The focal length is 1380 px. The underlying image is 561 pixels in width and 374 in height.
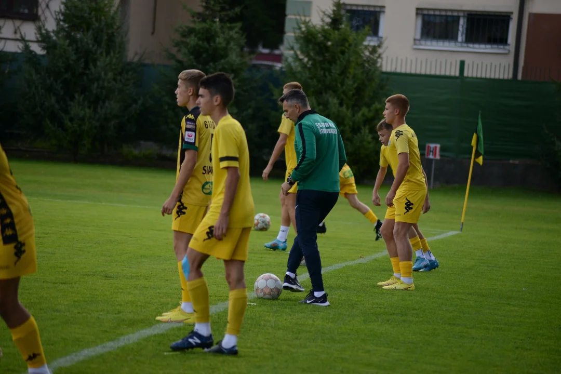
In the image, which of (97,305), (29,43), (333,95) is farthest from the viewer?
(29,43)

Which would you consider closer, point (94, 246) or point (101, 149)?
point (94, 246)

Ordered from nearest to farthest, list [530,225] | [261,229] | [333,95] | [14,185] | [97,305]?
1. [14,185]
2. [97,305]
3. [261,229]
4. [530,225]
5. [333,95]

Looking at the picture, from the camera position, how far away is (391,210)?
53.9 ft

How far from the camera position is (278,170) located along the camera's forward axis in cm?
4878

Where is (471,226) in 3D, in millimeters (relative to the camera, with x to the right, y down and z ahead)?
(3994, 818, 28828)

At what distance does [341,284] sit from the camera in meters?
15.6

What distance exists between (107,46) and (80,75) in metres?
1.43

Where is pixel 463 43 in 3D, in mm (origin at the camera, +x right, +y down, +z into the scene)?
(6808, -5340, 51375)

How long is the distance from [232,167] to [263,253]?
32.7 ft

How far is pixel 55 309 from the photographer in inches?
470

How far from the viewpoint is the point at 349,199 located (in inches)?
882

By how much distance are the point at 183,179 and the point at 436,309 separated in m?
3.32

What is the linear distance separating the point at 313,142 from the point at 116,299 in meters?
2.41

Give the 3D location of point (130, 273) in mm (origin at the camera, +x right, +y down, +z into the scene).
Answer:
(-1681, 967, 15445)

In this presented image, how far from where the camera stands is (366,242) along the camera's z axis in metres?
23.0

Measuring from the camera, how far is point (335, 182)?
13.7m

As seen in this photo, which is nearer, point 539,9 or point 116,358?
point 116,358

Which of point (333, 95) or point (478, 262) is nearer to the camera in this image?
point (478, 262)

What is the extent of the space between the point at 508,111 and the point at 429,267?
87.6 ft

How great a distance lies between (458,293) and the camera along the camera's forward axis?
15102 millimetres

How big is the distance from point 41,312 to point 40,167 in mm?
31805

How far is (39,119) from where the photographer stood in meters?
46.6
